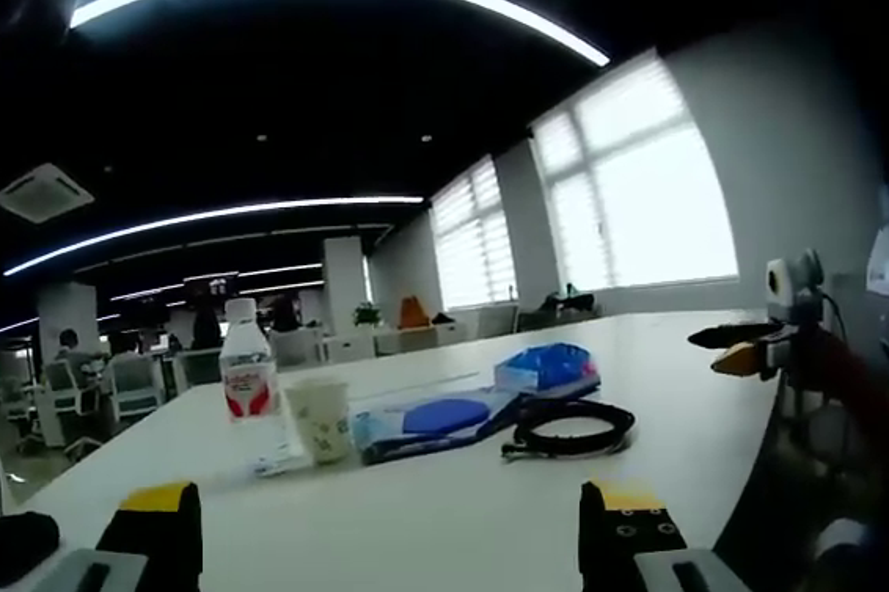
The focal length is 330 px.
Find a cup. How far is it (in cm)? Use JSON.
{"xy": [318, 401], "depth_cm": 31.9}
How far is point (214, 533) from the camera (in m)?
0.191
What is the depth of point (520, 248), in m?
3.202
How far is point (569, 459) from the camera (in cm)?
25.0
